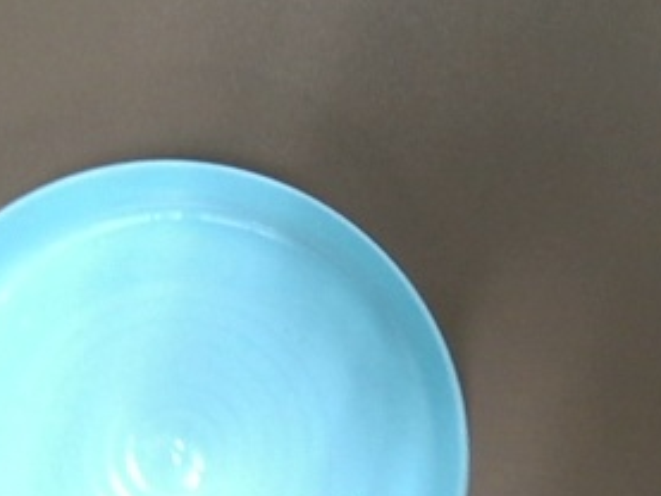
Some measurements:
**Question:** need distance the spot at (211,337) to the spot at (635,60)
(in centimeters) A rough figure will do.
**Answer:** They're about 17 cm apart.

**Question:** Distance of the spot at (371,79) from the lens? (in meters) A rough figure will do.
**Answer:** The spot at (371,79) sits about 0.32 m away.

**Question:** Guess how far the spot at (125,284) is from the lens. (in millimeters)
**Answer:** Maybe 296 mm.

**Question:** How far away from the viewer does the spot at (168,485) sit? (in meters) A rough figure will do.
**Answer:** Close to 0.29 m.

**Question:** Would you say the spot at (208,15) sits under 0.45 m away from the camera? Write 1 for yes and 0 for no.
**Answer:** 1

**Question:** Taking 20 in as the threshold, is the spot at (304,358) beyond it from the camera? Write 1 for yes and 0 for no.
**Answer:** 0

